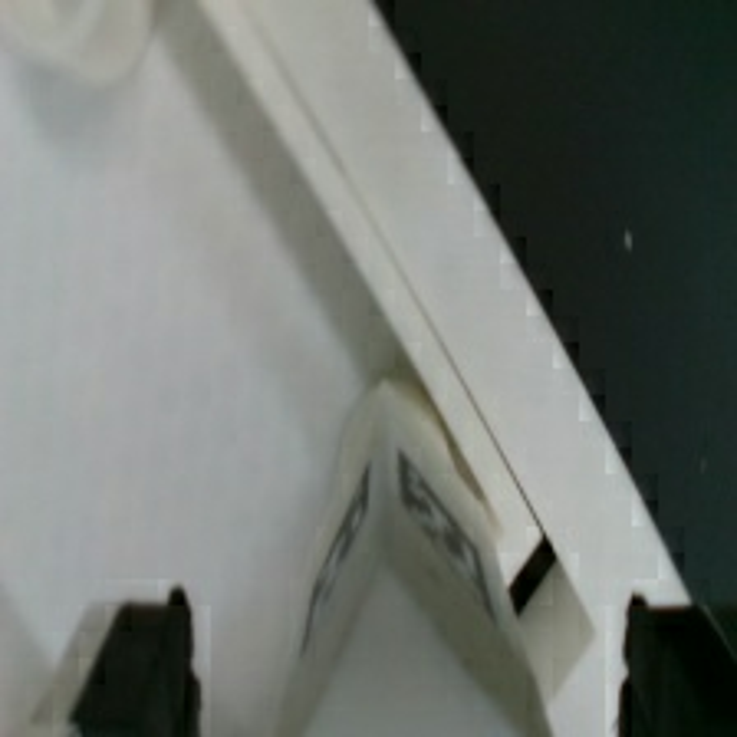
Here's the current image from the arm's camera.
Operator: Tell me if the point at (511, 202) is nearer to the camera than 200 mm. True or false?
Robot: true
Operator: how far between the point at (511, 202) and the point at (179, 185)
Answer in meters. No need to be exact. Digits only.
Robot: 0.09
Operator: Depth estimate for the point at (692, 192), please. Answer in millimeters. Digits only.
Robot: 146
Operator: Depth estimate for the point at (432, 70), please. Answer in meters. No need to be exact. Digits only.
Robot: 0.14
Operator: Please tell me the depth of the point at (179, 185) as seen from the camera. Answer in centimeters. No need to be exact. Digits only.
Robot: 15
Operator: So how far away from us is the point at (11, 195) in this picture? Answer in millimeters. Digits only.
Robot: 146
